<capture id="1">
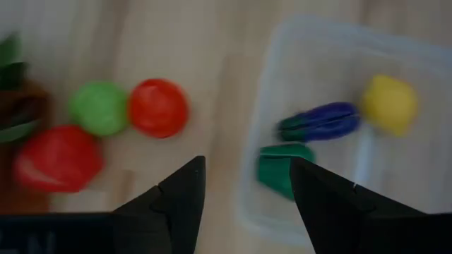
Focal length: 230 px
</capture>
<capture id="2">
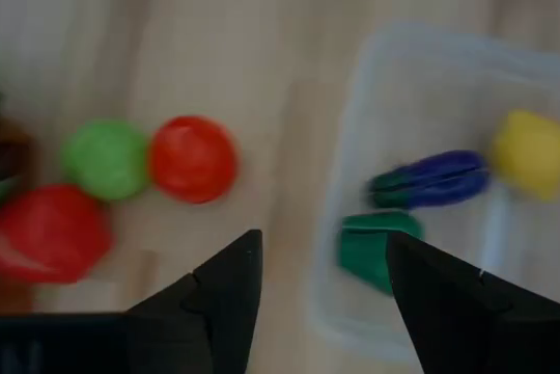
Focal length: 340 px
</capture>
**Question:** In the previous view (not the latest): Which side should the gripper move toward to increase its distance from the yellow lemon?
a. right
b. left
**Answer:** b.

